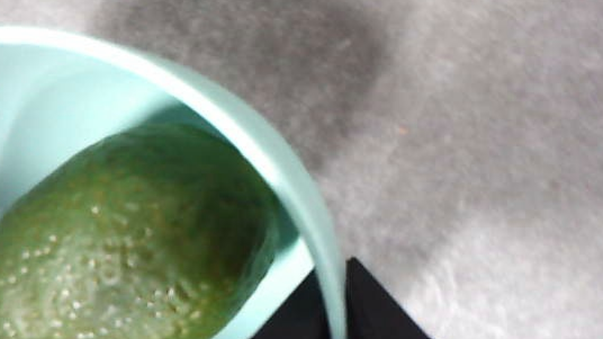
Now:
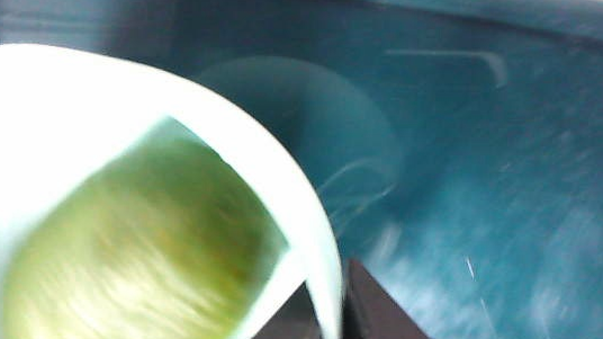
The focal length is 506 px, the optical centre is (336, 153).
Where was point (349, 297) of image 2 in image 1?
on the gripper
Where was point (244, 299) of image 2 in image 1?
moved
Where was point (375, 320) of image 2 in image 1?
on the gripper
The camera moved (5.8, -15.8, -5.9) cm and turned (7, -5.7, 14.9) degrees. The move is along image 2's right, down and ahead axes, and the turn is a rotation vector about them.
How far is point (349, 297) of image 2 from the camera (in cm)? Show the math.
In image 1: it moves with the camera, so can't triangulate
Depth by eye ≈ 10.3 cm
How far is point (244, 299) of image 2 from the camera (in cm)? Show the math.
In image 1: it moved, so can't triangulate
Depth by eye ≈ 12.2 cm
